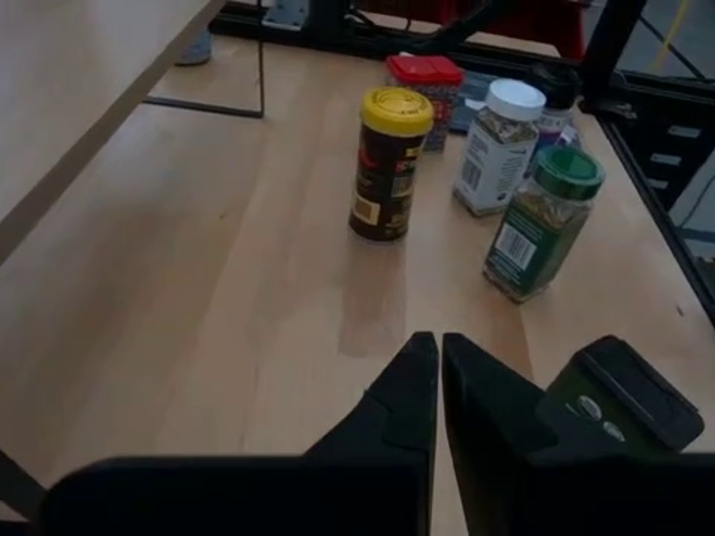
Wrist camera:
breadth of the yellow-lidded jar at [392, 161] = 41 mm
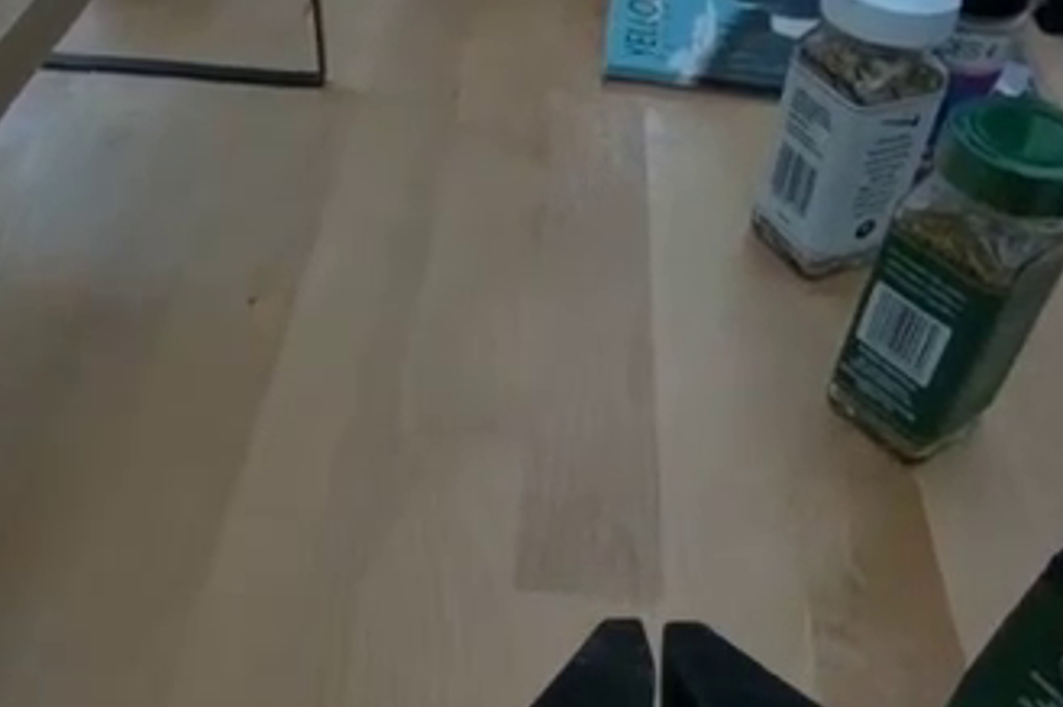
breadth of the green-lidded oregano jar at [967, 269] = 52 mm
